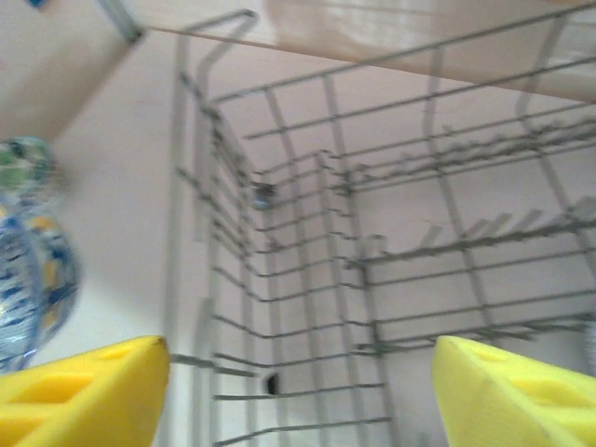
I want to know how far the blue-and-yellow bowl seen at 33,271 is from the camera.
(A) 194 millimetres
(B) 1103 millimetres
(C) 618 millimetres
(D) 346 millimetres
A
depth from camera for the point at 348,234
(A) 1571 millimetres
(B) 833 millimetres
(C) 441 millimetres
C
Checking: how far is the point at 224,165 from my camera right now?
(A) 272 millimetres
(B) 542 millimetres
B
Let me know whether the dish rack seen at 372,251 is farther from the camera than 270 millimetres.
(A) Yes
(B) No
A
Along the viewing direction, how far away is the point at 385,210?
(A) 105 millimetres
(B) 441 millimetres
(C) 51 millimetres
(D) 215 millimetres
B
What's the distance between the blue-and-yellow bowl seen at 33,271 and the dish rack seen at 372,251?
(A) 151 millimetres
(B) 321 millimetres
B
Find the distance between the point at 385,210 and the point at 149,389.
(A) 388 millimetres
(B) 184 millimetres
A
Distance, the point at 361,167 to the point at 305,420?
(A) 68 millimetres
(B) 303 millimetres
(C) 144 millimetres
B
